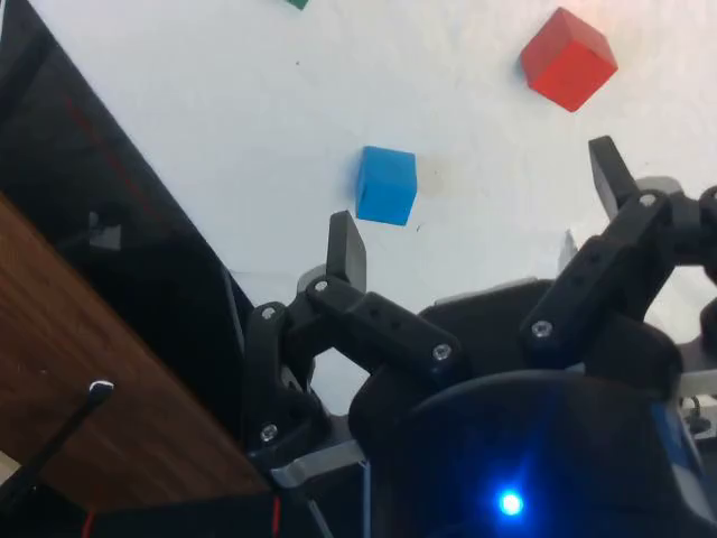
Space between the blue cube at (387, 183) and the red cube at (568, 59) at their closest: 13.0cm
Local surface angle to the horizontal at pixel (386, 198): 5 degrees
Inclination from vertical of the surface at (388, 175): 2 degrees
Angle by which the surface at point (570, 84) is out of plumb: 90 degrees
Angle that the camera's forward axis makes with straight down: 50 degrees
